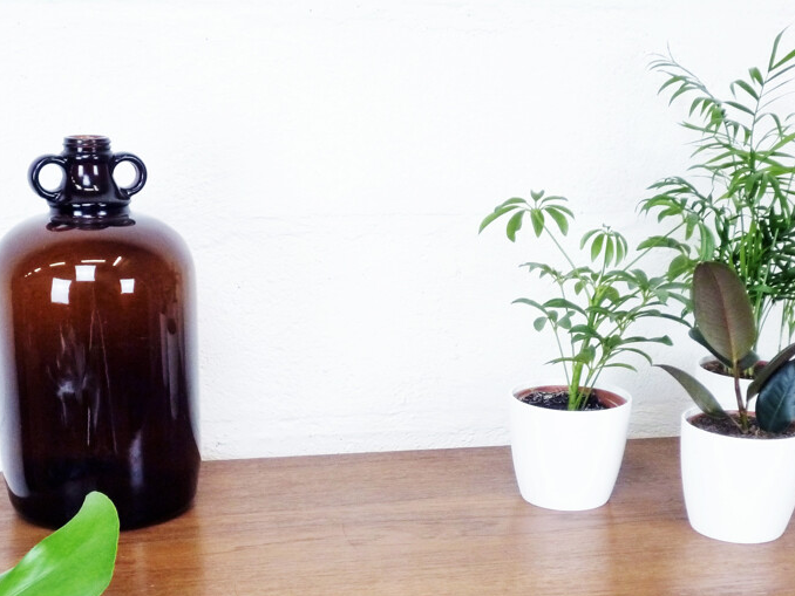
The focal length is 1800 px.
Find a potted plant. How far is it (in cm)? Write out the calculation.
Pixel: (585, 348)
Endpoints: (564, 200), (571, 509)
Size in the image = sqrt((571 - 564)**2 + (509 - 200)**2) = 309 px
Real size ~ 26.2 cm
Distance from the camera = focal length * real size / size in the image = 1800 * 26.2 / 309 = 152.6 cm
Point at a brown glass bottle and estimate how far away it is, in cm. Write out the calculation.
Pixel: (96, 350)
Endpoints: (82, 136), (124, 526)
Size in the image = sqrt((124 - 82)**2 + (526 - 136)**2) = 392 px
Real size ~ 31.0 cm
Distance from the camera = focal length * real size / size in the image = 1800 * 31.0 / 392 = 142.3 cm
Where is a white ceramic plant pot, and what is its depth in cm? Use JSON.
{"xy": [741, 481], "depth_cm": 145.8}
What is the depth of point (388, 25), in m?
1.571
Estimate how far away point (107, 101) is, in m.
1.543
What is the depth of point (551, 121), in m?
1.630
